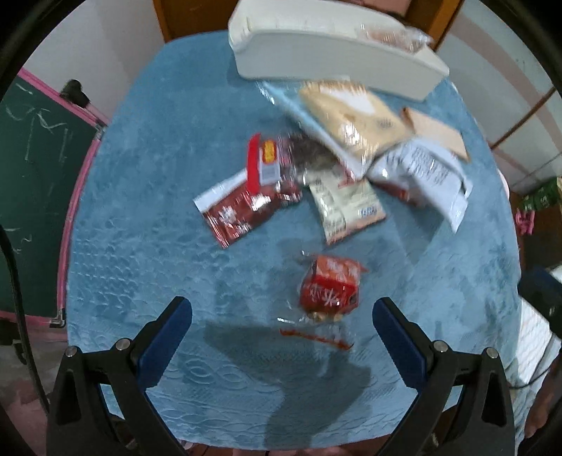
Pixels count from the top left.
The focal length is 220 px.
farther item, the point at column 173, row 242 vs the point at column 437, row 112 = the point at column 437, row 112
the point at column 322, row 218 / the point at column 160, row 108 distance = 245 mm
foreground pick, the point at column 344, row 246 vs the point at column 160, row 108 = the point at column 344, row 246
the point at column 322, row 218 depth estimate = 171 mm
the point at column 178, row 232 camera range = 175 mm
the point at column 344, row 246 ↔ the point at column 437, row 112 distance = 304 mm
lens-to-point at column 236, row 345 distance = 156 mm
